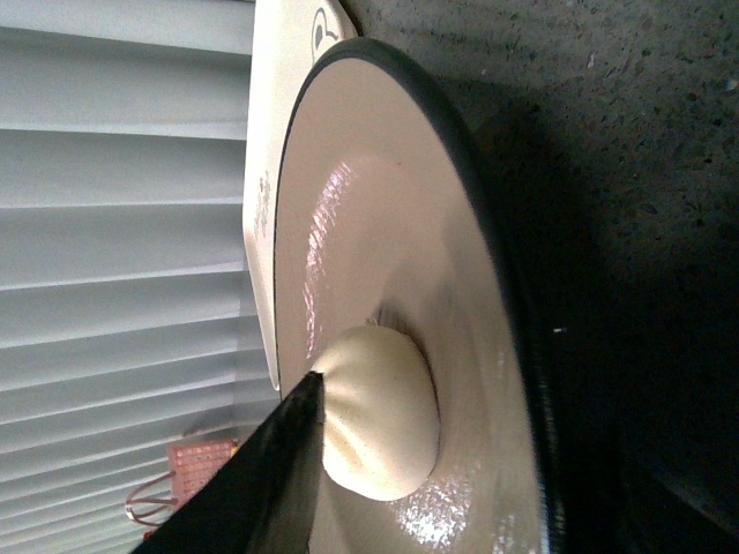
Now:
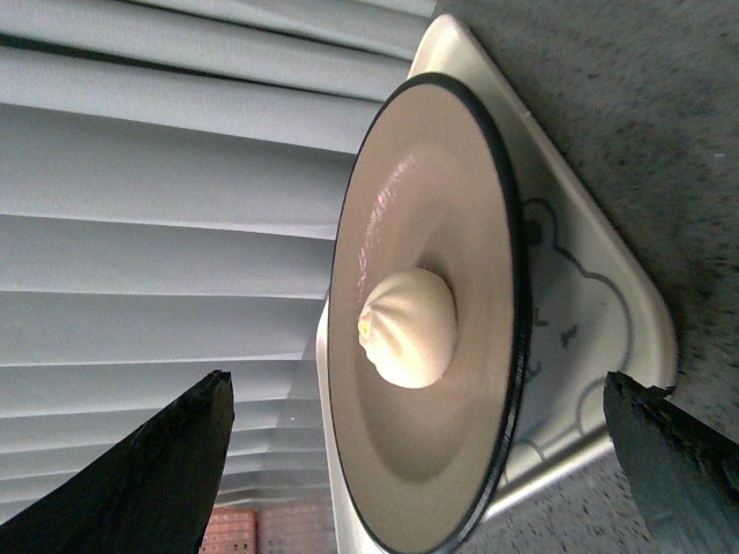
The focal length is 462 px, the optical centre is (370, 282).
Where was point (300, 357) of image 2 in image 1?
[239, 268]
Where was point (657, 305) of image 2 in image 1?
[350, 24]
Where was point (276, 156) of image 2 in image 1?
[178, 63]
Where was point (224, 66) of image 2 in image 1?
out of view
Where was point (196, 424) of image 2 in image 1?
on the gripper
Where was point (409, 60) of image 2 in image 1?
out of view
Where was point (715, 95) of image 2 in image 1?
out of view
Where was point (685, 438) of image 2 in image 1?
on the gripper
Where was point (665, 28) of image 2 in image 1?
out of view
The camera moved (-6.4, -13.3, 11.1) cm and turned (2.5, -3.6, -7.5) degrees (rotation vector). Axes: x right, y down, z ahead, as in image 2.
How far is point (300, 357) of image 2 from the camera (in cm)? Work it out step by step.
Same point in image 1: (239, 268)
Lens distortion: small
Corrected for the turn = (239, 268) rotated by (-2.5, 3.6, 7.5) degrees = (271, 273)
Parallax in y = 273 − 357 = -84 px
Pixels from centre = 273 − 282 = -9 px
Depth = (focal length × move down − pixels from centre × move ahead) / parallax = (462 × (-13.3) − (-9) × 11.1) / (-84) = (-6144.6 − (-99.9)) / (-84) = -6044.7 / (-84) = 72.0 cm
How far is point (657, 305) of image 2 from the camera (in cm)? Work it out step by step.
Same point in image 1: (350, 24)
Lens distortion: small
Corrected for the turn = (350, 24) rotated by (-2.5, 3.6, 7.5) degrees = (411, 51)
Parallax in y = 51 − 305 = -254 px
Pixels from centre = 51 − 282 = -231 px
Depth = (focal length × move down − pixels from centre × move ahead) / parallax = (462 × (-13.3) − (-231) × 11.1) / (-254) = (-6144.6 − (-2564.1)) / (-254) = -3580.5 / (-254) = 14.1 cm
